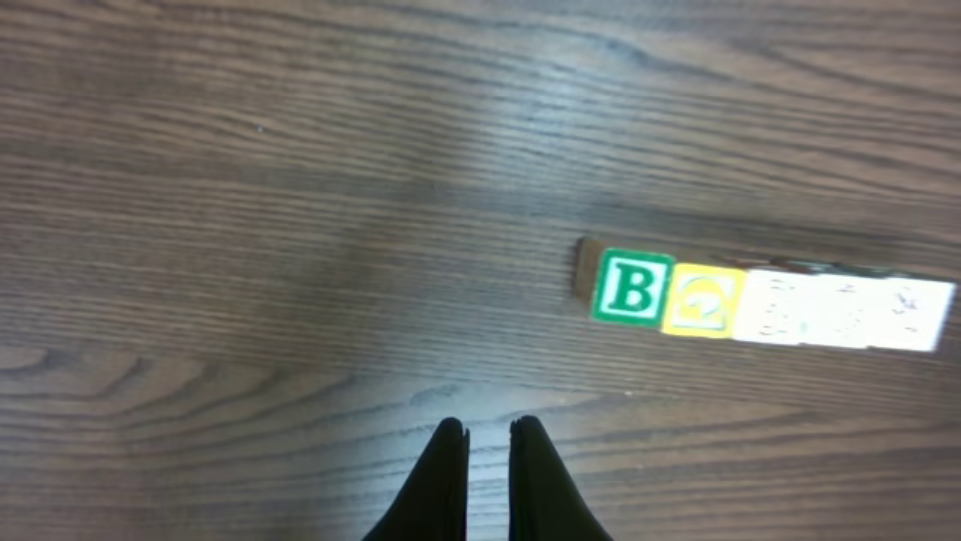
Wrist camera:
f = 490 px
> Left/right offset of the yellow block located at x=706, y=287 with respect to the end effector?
9.0 cm to the right, more or less.
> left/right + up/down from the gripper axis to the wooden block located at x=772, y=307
The sideways and vertical offset from the gripper's axis to the wooden block located at x=772, y=307 is 11.8 cm to the right and 2.7 cm down.
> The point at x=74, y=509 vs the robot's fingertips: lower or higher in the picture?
The point at x=74, y=509 is lower in the picture.
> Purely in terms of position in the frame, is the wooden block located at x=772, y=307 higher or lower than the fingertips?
In the frame, the wooden block located at x=772, y=307 appears higher than the fingertips.
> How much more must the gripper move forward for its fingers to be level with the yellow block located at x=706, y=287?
10.1 cm from the fingertips.
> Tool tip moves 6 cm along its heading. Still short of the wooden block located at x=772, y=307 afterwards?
yes
